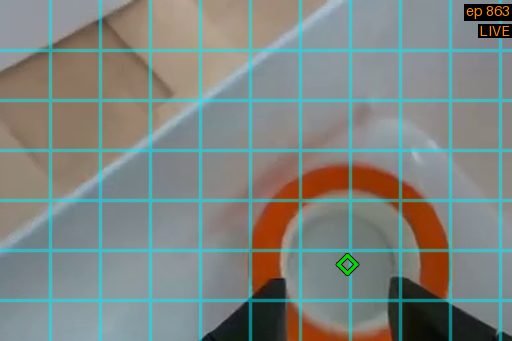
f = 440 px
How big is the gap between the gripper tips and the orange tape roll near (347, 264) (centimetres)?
roughly 3.6 cm
